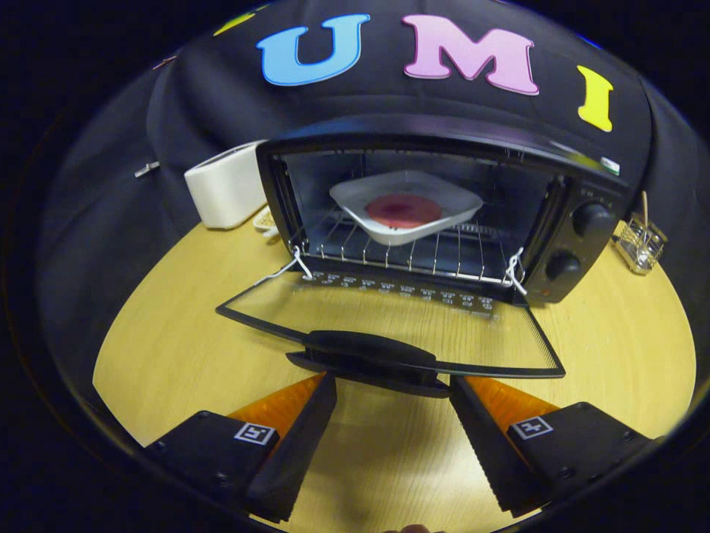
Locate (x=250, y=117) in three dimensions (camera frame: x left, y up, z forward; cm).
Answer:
(33.3, 50.0, 53.1)

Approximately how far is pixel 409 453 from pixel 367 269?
22.4 cm

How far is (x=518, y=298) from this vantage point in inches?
8.58

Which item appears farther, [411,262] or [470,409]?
[411,262]

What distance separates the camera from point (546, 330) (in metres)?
0.202

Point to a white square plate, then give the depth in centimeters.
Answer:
(446,200), 26.1 centimeters

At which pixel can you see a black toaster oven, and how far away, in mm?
(576,242), 155 mm

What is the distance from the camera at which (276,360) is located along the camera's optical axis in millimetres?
227

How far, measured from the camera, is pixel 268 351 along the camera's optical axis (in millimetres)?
236

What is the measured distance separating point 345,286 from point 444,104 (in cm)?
56.9

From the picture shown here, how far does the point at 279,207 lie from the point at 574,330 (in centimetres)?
37.7

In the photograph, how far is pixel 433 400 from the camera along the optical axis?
0.176 m

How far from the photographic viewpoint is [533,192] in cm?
17.4

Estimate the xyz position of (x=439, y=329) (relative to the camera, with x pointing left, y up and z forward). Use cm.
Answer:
(-8.7, -7.6, 23.4)

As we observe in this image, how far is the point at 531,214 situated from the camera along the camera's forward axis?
0.587ft

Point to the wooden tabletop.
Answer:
[615,354]

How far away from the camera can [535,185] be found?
0.168m

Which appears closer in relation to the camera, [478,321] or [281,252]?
[478,321]

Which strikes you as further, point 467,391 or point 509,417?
point 467,391

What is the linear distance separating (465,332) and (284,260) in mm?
264

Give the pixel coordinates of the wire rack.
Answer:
(424, 252)
